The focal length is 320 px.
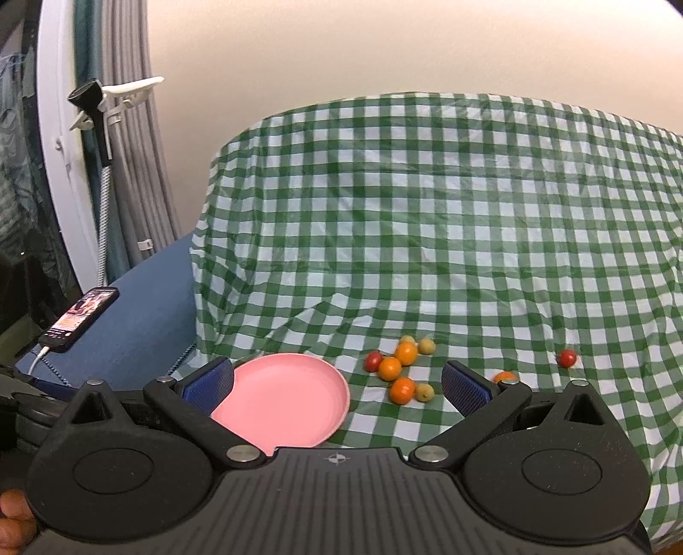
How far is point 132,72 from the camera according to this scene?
0.730 metres

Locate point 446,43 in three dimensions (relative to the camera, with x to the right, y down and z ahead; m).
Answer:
(0.287, -0.645, 0.633)

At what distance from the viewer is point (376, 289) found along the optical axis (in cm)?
67.3

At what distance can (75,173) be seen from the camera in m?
0.795

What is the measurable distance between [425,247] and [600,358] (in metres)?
0.426

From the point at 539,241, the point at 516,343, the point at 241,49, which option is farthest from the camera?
the point at 241,49

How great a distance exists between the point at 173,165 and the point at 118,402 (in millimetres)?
1193

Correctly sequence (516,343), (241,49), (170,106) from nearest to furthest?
1. (516,343)
2. (241,49)
3. (170,106)

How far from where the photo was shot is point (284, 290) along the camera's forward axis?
26.84 inches

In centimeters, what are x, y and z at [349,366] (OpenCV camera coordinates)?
(1.9, 13.3, 51.6)

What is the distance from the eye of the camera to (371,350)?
540 millimetres

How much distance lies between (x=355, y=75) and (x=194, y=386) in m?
0.900

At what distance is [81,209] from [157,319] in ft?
2.760

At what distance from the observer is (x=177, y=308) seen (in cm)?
49.6

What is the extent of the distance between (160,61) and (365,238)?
1015mm

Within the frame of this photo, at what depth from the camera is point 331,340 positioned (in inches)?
22.57

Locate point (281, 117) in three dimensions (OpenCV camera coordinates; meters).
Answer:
(-0.147, -0.431, 0.730)

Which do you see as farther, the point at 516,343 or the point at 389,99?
the point at 389,99

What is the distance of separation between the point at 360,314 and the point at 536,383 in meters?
0.356

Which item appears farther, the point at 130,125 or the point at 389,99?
the point at 130,125

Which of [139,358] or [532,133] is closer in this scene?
[139,358]

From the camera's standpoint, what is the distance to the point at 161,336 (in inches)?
17.83

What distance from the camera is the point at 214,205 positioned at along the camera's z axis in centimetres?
69.4
